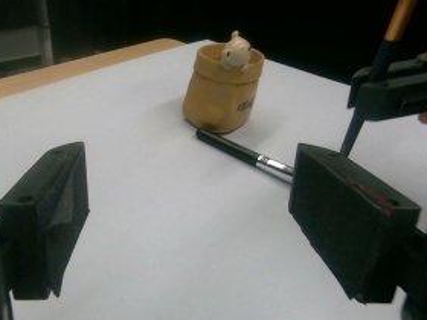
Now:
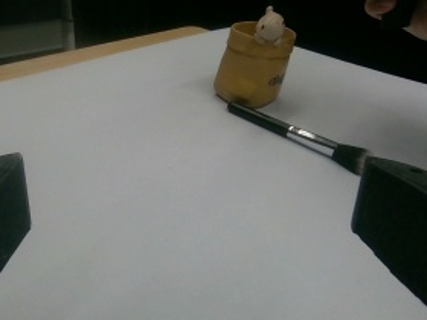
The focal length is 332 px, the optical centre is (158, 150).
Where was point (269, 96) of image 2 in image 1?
[238, 121]
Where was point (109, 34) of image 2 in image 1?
[87, 40]
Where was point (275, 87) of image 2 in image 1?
[244, 112]
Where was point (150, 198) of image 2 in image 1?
[108, 248]
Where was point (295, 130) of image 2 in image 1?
[264, 159]
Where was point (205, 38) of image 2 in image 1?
[180, 52]
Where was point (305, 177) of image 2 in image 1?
[274, 213]
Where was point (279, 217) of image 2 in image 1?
[245, 263]
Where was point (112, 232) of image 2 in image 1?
[63, 293]
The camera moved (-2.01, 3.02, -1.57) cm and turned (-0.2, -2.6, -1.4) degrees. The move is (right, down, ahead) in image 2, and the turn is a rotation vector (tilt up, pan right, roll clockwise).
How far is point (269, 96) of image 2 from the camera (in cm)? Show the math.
Match in image 1: (238, 121)
Lens distortion: small
With the camera's turn undone = (238, 121) rotated by (0.2, 2.6, 1.4) degrees = (255, 122)
Shift in y = 122 - 96 = 26 px
Pixels from centre = 122 - 150 = -28 px
Depth = (focal length * move down - pixels from centre * move ahead) / shift = (332 * 3.02 - (-28) * (-1.57)) / 26 = (1002.64 - 43.96) / 26 = 958.68 / 26 = 36.9 cm
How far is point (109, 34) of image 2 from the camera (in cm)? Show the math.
Match in image 1: (87, 40)
Lens distortion: small
With the camera's turn undone = (87, 40) rotated by (0.2, 2.6, 1.4) degrees = (105, 38)
Shift in x = 105 - 109 = -4 px, too small to triangulate
Estimated depth ~ 193.0 cm
